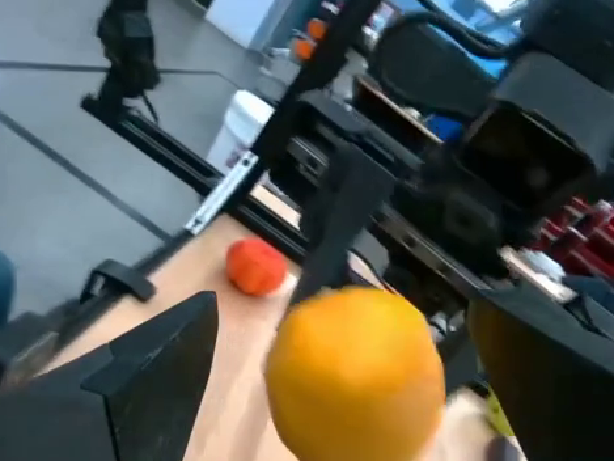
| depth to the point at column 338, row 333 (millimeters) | 109 |
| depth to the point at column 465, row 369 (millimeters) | 163 |
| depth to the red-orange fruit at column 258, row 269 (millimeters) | 512 |
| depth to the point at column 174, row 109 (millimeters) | 2961 |
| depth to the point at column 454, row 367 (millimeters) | 163 |
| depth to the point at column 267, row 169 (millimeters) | 639 |
